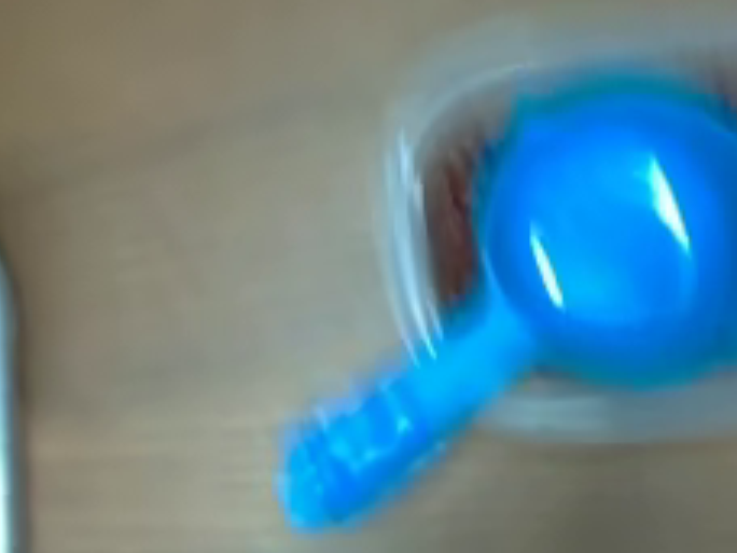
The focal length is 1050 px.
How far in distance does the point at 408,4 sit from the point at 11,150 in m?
0.17

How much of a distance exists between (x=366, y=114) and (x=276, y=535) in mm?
159

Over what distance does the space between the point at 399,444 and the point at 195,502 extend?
11.5 centimetres

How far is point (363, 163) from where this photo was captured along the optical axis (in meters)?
0.40

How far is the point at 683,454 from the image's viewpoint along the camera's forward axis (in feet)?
1.23

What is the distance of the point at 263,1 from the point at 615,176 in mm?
169

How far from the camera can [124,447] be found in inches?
15.42

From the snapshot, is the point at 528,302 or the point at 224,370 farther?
the point at 224,370

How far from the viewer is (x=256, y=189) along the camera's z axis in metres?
0.40

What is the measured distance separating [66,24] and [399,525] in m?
0.23

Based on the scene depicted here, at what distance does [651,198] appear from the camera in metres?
0.31

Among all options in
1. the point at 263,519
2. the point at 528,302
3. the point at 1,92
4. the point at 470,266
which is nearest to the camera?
the point at 528,302

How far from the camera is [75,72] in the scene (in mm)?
412

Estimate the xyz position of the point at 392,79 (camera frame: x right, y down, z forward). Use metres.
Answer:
(0.009, -0.076, 0.401)

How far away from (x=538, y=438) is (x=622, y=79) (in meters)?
0.13

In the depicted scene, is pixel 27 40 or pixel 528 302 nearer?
pixel 528 302

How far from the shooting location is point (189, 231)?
0.40 m

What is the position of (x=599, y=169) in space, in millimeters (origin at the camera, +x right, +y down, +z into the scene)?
(68, -32, 315)

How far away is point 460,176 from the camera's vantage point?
342mm

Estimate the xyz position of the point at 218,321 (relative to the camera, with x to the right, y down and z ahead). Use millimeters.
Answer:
(-57, 17, 395)

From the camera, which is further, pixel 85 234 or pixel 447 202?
pixel 85 234

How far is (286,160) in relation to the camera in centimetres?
40.0

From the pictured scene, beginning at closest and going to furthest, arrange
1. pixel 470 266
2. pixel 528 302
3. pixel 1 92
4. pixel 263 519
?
pixel 528 302 → pixel 470 266 → pixel 263 519 → pixel 1 92
